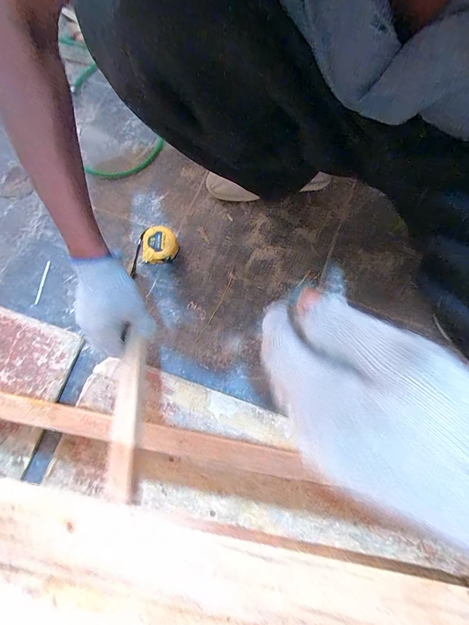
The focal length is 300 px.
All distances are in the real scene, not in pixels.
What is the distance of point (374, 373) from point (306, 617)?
0.490ft

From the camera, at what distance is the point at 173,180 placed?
0.631 meters

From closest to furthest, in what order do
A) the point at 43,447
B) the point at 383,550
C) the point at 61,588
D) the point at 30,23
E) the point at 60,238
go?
the point at 61,588
the point at 30,23
the point at 383,550
the point at 43,447
the point at 60,238

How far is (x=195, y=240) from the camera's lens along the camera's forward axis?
59.7 cm

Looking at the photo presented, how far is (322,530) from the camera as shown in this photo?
464 millimetres

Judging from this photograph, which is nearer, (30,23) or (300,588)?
(300,588)

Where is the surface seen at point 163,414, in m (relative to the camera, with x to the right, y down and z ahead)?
(-0.121, 0.175, 0.506)

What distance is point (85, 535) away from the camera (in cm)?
18.2

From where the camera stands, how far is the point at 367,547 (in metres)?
0.463

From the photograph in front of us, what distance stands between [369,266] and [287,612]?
1.771 feet

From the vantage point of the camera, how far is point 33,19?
0.911 ft

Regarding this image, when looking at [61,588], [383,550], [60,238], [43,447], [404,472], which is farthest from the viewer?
[60,238]

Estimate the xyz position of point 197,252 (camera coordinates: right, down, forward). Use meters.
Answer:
(-0.073, -0.119, 0.591)

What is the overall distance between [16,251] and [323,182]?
0.650m

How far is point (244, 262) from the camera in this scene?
0.586 metres

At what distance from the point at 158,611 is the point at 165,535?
1.37 inches

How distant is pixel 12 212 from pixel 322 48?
0.659m

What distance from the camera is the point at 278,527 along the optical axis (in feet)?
1.523

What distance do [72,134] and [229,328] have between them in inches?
14.36

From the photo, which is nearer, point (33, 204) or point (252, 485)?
point (252, 485)

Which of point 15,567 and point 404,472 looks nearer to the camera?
point 404,472

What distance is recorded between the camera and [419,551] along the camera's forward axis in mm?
452

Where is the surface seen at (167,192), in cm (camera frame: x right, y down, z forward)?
(-14.2, -25.3, 62.7)
